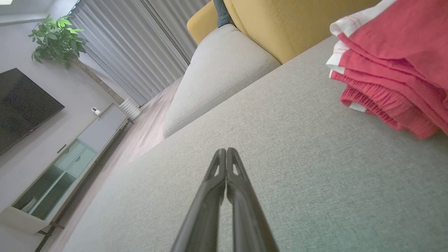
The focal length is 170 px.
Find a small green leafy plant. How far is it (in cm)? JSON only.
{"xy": [58, 40], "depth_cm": 252.0}
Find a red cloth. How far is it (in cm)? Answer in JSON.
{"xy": [392, 72], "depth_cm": 13.2}
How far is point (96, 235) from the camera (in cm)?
36.9
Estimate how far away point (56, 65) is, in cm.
267.8
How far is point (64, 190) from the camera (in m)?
1.887
